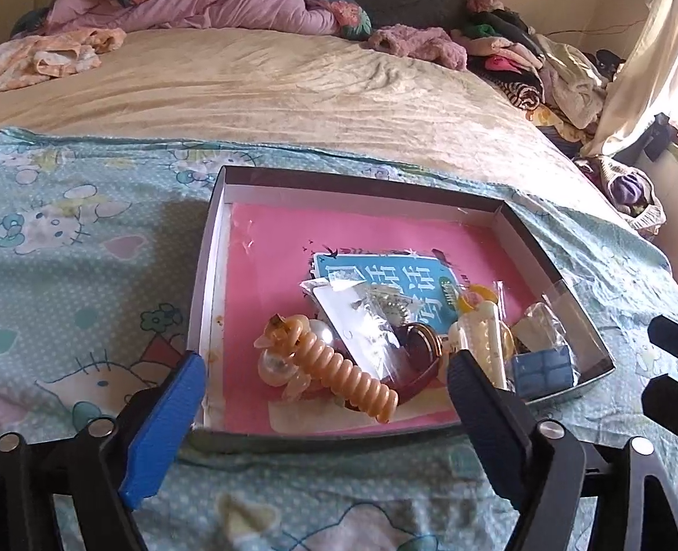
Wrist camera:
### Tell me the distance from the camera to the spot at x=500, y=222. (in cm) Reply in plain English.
In this image, the depth of the spot at x=500, y=222 is roughly 37.2cm.

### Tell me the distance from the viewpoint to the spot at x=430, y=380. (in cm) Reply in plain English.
The spot at x=430, y=380 appears at a camera distance of 20.3cm.

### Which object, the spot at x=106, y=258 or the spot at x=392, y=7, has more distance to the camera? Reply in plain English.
When the spot at x=106, y=258 and the spot at x=392, y=7 are compared by camera distance, the farther is the spot at x=392, y=7.

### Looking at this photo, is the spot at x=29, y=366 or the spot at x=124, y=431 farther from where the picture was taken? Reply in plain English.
Between the spot at x=124, y=431 and the spot at x=29, y=366, the one that lies farther from the camera is the spot at x=29, y=366.

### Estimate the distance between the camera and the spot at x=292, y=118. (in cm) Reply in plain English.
The spot at x=292, y=118 is at a depth of 48.6cm.

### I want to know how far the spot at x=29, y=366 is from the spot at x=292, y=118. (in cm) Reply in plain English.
Straight-line distance, the spot at x=29, y=366 to the spot at x=292, y=118: 45.8cm.

